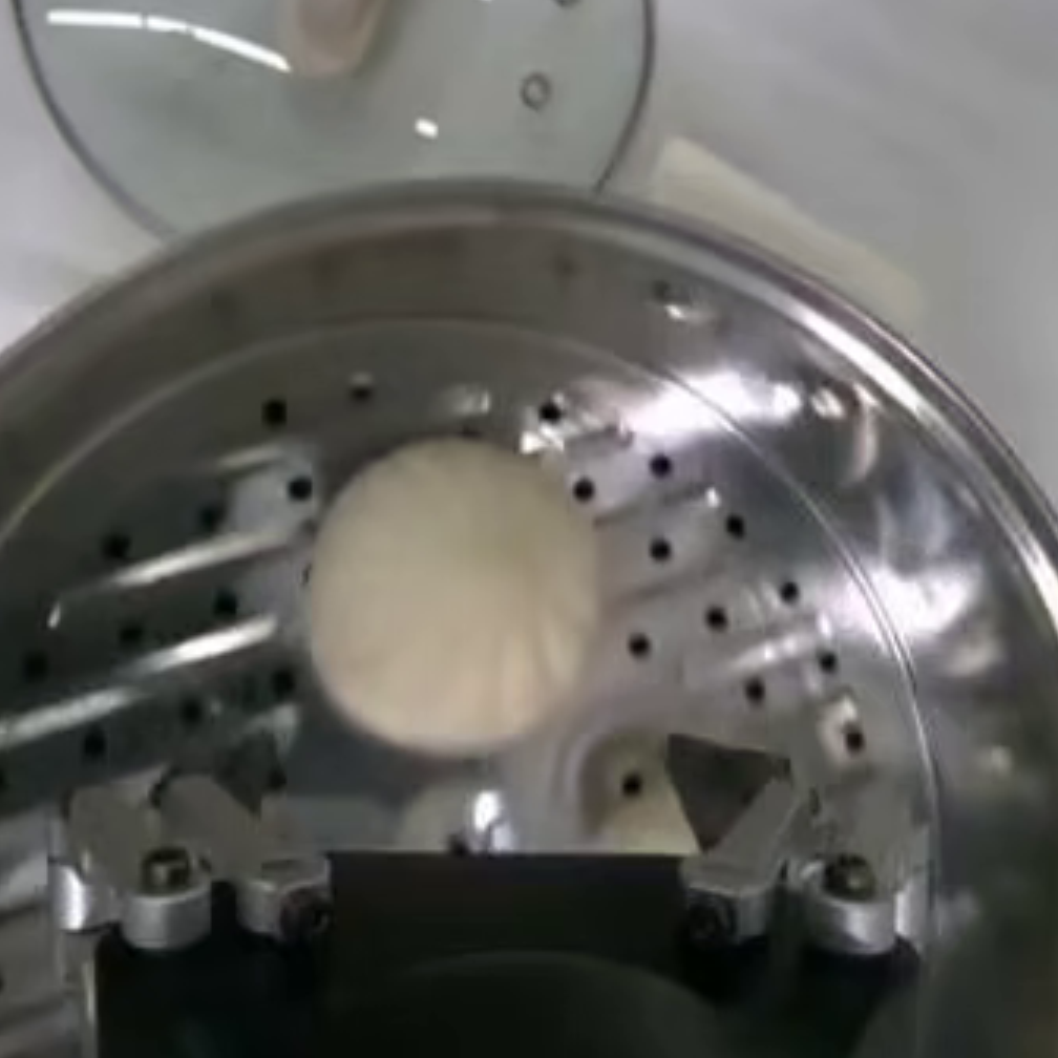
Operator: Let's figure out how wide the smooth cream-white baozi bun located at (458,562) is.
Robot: 7.0 centimeters
